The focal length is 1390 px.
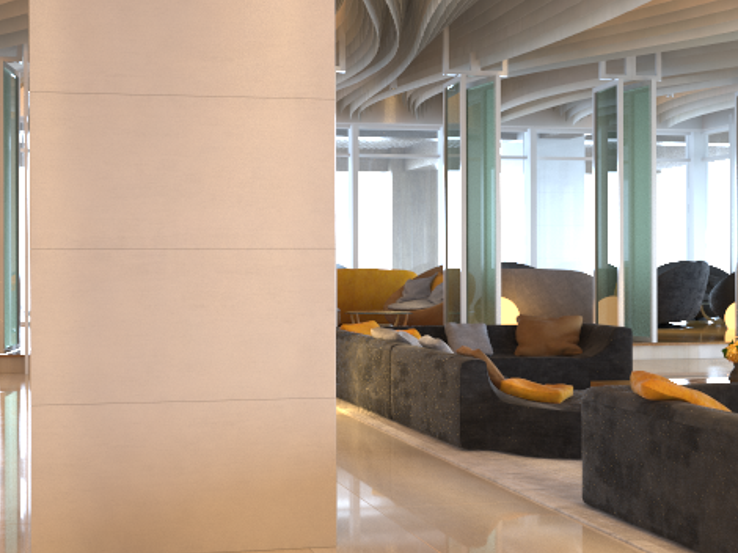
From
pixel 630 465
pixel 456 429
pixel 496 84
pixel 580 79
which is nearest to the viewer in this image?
pixel 630 465

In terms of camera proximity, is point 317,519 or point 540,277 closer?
point 317,519

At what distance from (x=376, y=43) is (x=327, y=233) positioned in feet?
32.1

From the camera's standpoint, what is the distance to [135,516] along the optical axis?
564cm

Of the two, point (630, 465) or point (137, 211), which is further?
point (630, 465)

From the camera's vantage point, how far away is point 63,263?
557 cm

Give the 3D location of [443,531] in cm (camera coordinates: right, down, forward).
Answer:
(33, 113, 617)

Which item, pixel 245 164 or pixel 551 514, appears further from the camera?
pixel 551 514

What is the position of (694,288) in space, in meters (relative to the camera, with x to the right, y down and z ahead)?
(4.78, 0.17, 20.51)

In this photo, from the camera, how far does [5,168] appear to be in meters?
15.3

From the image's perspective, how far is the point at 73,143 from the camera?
5569 millimetres

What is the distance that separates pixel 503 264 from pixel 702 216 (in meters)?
4.74

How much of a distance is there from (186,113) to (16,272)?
1082cm

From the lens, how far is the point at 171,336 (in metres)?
5.67

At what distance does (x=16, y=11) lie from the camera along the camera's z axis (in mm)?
13869

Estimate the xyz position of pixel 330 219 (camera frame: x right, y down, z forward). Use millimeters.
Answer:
(-162, -240, 5829)

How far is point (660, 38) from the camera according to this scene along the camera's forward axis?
1486cm

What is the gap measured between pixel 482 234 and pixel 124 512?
37.9 ft

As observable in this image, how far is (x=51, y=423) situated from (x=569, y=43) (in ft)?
37.1

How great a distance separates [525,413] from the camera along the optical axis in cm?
840

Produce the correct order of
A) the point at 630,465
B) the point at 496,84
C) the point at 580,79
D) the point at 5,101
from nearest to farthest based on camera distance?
1. the point at 630,465
2. the point at 5,101
3. the point at 496,84
4. the point at 580,79

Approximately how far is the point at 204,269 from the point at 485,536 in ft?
5.55

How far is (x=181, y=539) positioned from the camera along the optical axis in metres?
5.69
